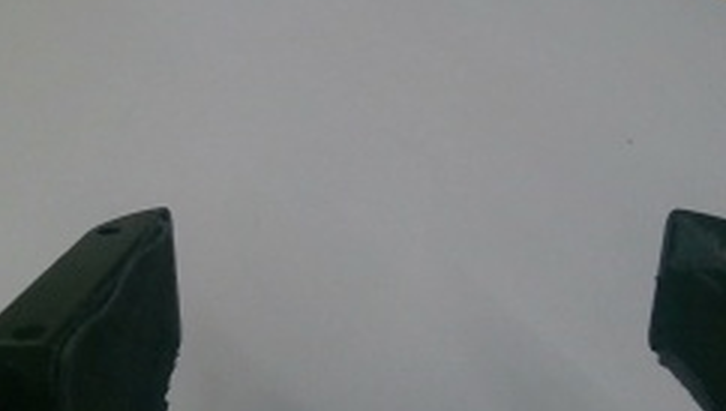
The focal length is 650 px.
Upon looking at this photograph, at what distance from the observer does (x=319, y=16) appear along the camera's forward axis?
251 millimetres

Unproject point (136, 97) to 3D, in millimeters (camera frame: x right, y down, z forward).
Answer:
(-69, -33, 198)

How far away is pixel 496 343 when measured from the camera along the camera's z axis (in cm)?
16.2

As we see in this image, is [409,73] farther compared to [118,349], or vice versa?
[409,73]

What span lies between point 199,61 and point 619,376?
0.521ft

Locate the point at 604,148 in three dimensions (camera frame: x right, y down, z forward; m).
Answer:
(0.085, -0.020, 0.231)

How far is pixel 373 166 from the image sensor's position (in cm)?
19.9

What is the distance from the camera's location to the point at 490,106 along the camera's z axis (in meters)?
0.234

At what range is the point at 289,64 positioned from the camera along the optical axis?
0.226 m

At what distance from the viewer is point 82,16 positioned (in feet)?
0.725

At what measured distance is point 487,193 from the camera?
7.90 inches

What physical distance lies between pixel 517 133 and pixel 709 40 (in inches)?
5.93

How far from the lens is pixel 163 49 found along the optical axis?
217 mm

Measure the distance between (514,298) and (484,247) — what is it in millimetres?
18

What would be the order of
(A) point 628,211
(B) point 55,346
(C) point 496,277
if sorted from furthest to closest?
(A) point 628,211 > (C) point 496,277 > (B) point 55,346

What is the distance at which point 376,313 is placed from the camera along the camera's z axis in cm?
16.1

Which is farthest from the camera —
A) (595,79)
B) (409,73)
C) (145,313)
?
(595,79)

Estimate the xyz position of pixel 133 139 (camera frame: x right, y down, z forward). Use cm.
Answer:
(-6.5, -1.9, 18.5)

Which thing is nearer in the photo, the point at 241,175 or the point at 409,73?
the point at 241,175

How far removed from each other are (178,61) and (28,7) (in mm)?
56

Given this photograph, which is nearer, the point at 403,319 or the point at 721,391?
the point at 721,391

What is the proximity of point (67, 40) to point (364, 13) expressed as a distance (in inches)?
4.39

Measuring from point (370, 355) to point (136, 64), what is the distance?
12.3 cm
